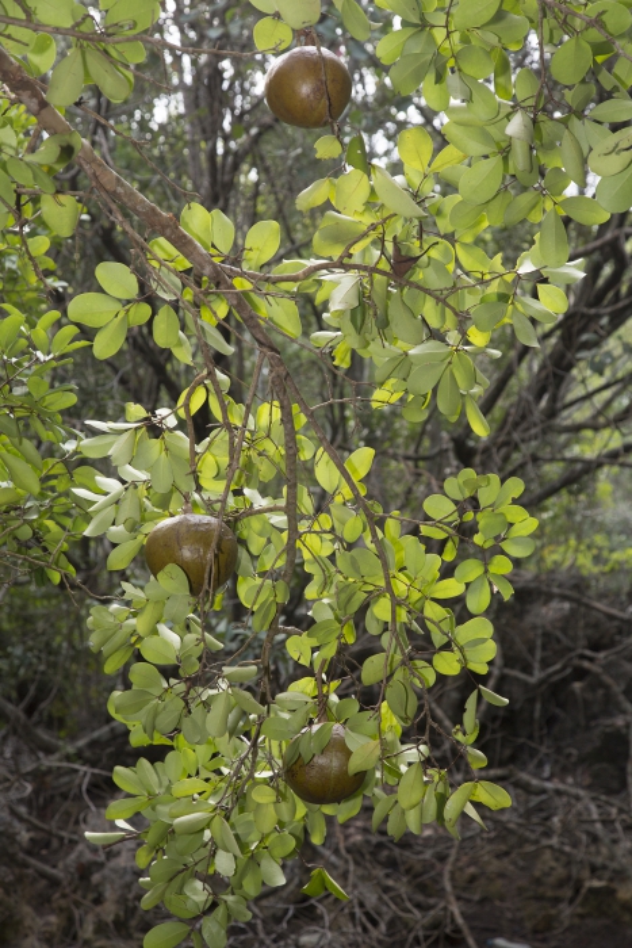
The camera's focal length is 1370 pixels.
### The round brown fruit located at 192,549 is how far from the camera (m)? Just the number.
1.90

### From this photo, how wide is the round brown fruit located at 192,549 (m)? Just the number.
0.13

